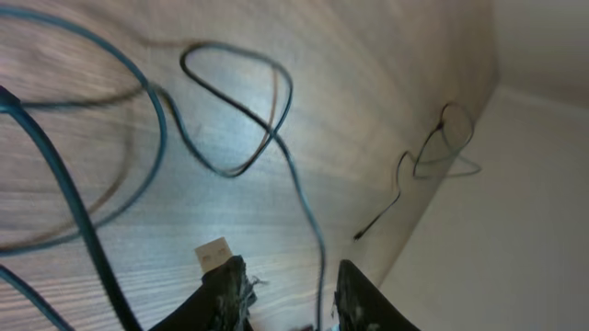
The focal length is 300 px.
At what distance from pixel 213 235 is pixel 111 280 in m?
0.092

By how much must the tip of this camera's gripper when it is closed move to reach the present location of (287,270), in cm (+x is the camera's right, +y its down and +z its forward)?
(-1.0, 12.3, 35.1)

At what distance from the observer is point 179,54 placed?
198mm

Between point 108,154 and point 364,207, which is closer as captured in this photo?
point 108,154

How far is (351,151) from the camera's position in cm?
41.7

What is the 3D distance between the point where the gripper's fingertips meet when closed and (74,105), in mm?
161

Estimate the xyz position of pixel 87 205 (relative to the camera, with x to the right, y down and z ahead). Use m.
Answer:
(-0.140, 0.026, 0.200)

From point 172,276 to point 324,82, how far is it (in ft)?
0.804

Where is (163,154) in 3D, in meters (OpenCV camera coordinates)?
(-0.098, -0.009, 0.222)

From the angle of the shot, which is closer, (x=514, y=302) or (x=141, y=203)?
(x=141, y=203)

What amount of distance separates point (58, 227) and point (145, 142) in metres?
0.077

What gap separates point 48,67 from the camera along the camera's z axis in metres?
0.154

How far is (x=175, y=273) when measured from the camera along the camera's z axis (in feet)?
0.938

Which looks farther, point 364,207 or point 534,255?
point 534,255

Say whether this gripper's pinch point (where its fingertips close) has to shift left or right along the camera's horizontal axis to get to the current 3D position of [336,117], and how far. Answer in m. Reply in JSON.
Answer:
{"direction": "right", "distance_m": 0.050}

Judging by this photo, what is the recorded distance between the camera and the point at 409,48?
40.3 centimetres

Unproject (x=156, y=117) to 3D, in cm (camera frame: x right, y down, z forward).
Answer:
(-9.5, -3.4, 20.5)

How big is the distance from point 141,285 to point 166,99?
170 millimetres

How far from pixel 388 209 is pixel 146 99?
0.557 meters

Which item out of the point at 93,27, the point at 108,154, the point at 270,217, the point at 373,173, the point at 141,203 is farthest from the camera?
the point at 373,173

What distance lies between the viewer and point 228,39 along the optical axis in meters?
0.217

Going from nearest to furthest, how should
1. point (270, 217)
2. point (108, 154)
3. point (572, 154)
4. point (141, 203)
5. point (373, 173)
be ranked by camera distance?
point (108, 154) → point (141, 203) → point (270, 217) → point (373, 173) → point (572, 154)

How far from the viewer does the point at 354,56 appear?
32.7 cm

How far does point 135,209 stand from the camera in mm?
226

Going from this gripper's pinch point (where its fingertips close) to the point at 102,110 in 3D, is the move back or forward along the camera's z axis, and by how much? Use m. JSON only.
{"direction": "forward", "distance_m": 0.085}

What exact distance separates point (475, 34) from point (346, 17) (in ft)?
1.269

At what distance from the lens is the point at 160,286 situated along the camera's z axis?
0.280m
